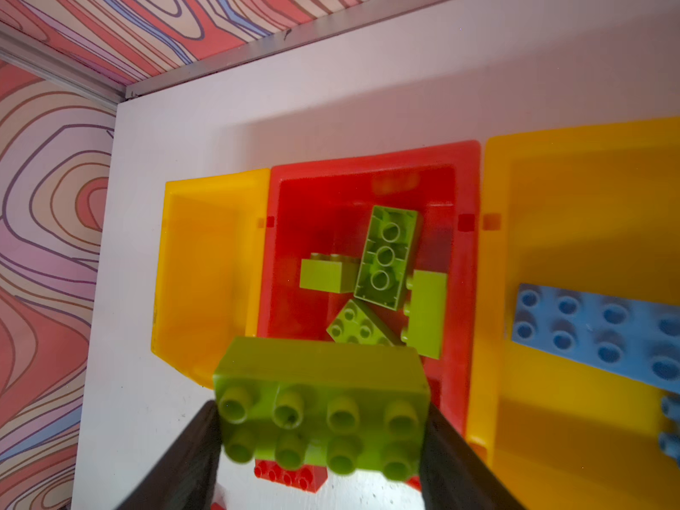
Camera-to-spot at (409, 296) range in centimeters? Digits only.
20.4

Camera-to-spot at (624, 386) range in centimeters? Digits only.
16.3

Camera-to-spot at (71, 432) range in centimeters? Digits only.
49.7

Camera-to-lime green lego located at (322, 398) range in centimeters? Digits only.
8.0

Camera-to-red container located at (467, 309) range in centimeters? Digits only.
13.0

Camera-to-spot at (47, 352) range in centimeters? Digits only.
45.0

